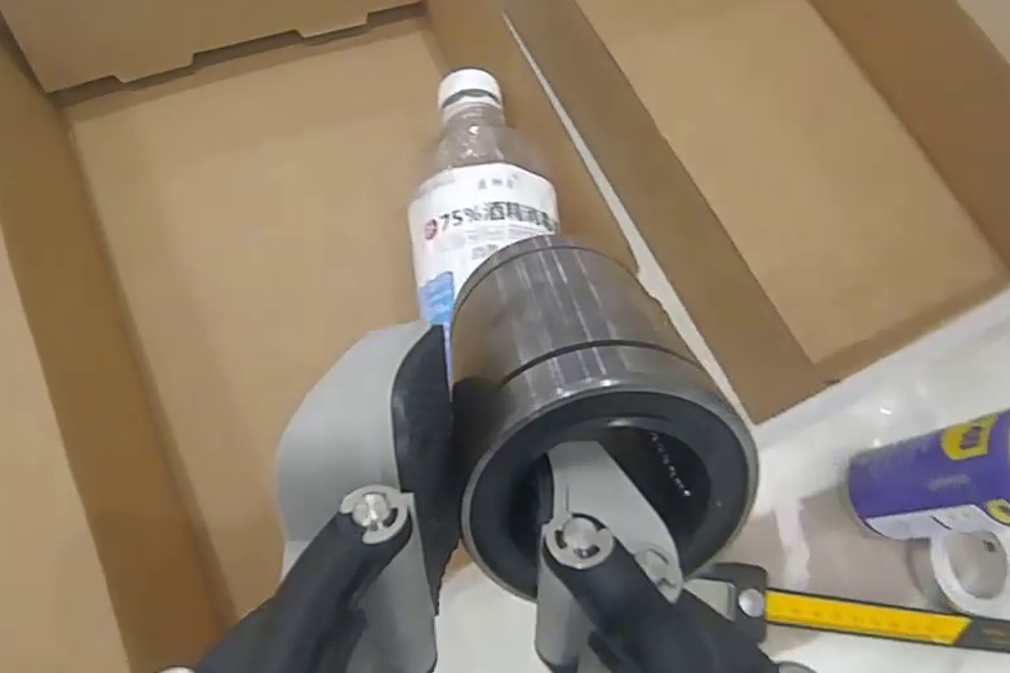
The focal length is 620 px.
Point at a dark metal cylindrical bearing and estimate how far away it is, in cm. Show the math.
Location: (561, 348)
Endpoints: (456, 422), (728, 404)
Apparent size = √((728 - 456)² + (422 - 404)²) = 273 px
True size ≈ 4.9 cm
Depth = focal length · true size / apparent size = 620 · 4.9 / 273 = 11.1 cm
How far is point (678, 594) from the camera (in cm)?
8.7
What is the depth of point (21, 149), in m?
0.255
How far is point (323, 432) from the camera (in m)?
0.108
